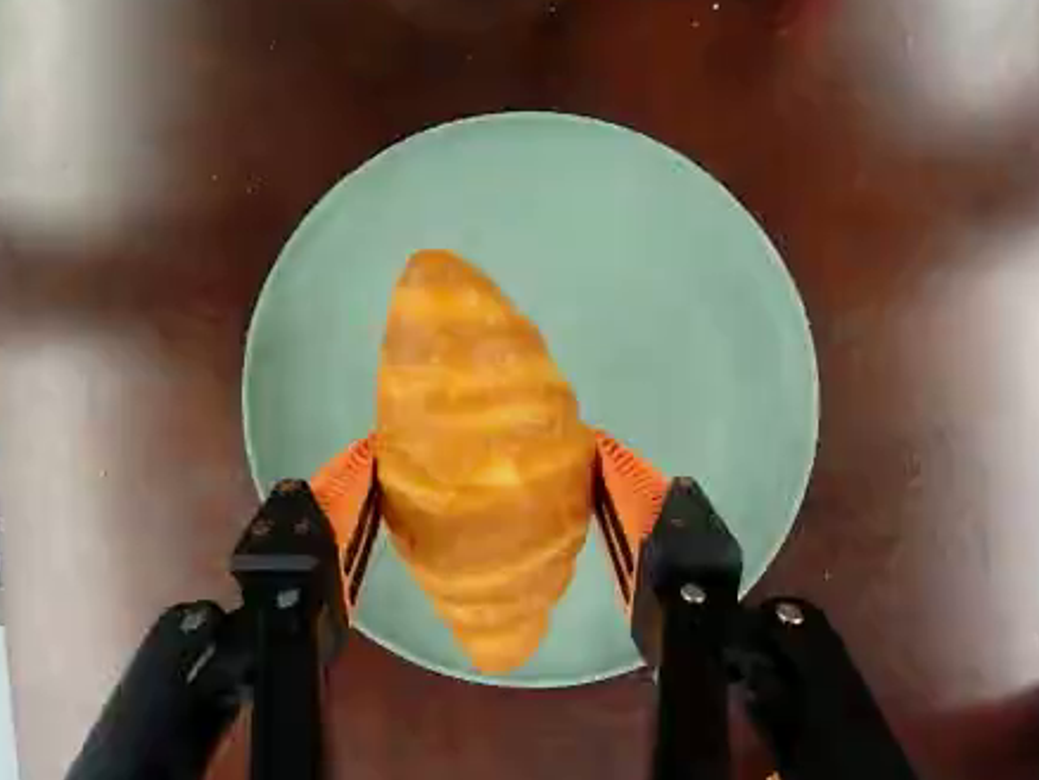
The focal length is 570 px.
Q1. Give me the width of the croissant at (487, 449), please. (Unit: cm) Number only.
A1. 5.9

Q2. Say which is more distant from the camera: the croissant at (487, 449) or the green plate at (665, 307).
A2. green plate

